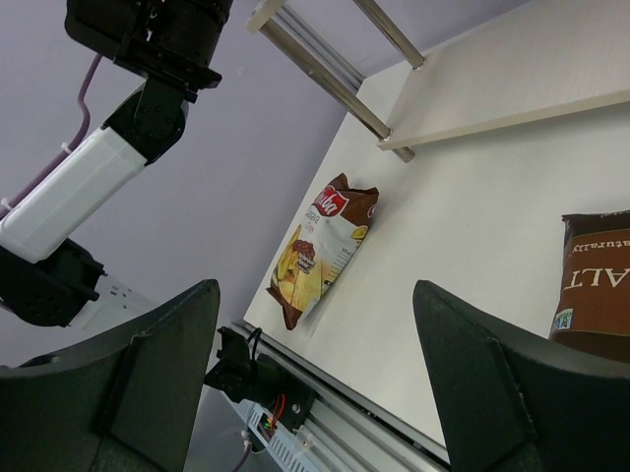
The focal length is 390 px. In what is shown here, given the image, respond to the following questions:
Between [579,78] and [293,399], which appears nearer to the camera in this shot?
[579,78]

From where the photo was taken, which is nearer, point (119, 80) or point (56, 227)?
point (56, 227)

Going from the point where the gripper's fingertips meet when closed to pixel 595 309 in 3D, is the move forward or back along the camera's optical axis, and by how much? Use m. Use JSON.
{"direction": "forward", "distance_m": 0.145}

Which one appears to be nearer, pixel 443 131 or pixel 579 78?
pixel 579 78

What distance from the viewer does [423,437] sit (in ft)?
1.385

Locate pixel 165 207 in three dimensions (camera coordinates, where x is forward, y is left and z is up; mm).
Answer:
(833, 332, 70)

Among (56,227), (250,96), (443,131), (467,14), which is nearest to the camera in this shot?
(56,227)

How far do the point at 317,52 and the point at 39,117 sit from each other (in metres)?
0.642

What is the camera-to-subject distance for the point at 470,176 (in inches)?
22.00

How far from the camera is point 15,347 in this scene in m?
0.720

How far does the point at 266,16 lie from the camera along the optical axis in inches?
19.34

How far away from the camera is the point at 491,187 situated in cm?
51.8

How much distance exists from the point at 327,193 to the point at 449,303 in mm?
594

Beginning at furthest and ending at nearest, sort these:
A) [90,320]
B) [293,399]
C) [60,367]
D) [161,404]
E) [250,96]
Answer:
[250,96] > [293,399] > [90,320] > [161,404] > [60,367]

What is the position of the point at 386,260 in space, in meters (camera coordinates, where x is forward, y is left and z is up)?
(0.611, -0.107, -0.031)

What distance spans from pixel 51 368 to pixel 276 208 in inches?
35.80

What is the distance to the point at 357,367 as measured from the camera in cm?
54.7

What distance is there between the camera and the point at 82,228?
29.81 inches

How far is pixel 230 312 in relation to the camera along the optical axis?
92.7 cm

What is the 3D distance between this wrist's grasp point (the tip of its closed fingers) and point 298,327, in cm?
57.4

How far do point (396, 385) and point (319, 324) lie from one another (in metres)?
0.210

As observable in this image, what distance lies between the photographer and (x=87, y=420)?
0.066m

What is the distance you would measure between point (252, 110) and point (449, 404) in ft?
2.978

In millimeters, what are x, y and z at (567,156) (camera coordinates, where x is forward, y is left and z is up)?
(451, -294, 99)

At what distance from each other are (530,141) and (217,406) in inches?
29.01

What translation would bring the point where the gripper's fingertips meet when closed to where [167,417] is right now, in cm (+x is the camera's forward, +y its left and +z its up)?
(-4.9, 3.8, -2.7)

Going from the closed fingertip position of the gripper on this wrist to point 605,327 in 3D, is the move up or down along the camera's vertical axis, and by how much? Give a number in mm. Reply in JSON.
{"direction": "down", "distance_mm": 45}
